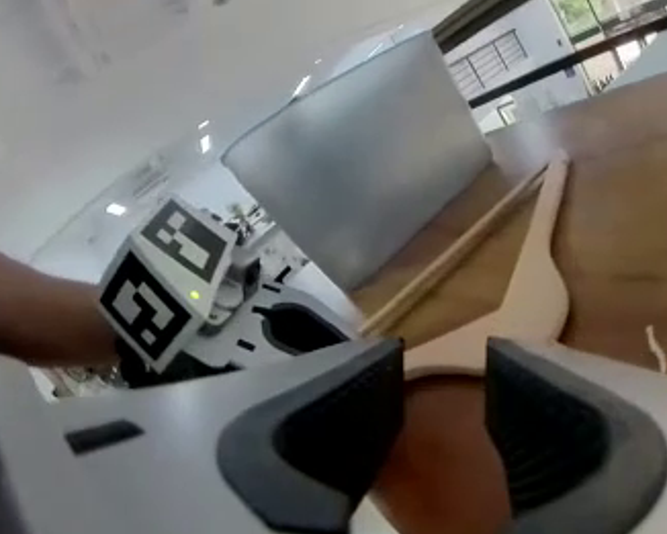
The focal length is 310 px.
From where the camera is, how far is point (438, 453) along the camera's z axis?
0.570ft

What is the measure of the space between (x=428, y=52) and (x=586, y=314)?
0.391m

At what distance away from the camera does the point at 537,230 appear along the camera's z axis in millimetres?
229

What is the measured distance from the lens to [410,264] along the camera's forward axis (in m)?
0.374

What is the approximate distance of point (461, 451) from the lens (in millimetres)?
163

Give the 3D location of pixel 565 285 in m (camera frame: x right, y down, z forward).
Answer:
(0.156, 0.022, 0.175)

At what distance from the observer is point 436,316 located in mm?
268

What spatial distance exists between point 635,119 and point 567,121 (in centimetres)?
13.7

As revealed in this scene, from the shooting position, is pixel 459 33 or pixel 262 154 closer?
pixel 262 154

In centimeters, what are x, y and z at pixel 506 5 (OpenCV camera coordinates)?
(33.7, -55.9, 42.4)

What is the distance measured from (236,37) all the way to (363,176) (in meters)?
4.560

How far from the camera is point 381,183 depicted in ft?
1.279

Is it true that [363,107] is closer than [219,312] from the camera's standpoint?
No

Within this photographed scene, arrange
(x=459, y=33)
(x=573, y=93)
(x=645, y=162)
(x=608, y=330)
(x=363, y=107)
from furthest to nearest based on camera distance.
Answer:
(x=573, y=93)
(x=459, y=33)
(x=363, y=107)
(x=645, y=162)
(x=608, y=330)

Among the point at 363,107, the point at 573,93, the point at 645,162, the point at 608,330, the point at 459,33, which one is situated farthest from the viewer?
the point at 573,93

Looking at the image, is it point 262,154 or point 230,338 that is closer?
point 230,338

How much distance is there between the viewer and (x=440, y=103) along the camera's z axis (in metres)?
0.371

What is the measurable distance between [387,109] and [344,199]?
13.1 cm

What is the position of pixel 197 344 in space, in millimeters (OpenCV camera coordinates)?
(-86, 50, 204)

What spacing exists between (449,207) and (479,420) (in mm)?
317

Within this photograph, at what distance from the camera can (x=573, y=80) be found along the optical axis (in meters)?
4.769

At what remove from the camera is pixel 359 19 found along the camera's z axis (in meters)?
3.872

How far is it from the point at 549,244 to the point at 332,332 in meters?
0.197
